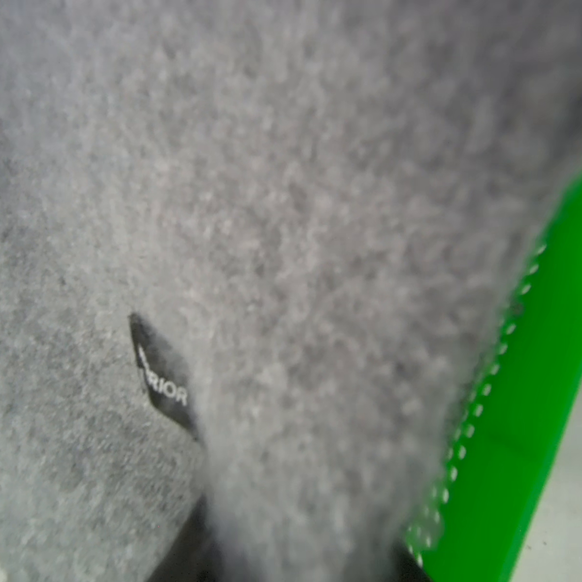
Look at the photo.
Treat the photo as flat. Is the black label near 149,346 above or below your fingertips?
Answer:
In the photo, the black label near 149,346 is above the fingertips.
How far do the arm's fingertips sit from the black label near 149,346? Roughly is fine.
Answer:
That's about 5 cm.
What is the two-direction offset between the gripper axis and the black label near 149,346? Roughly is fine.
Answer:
You'd move 4 cm left and 3 cm up.
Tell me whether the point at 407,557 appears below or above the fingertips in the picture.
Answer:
The point at 407,557 appears below the fingertips in the picture.
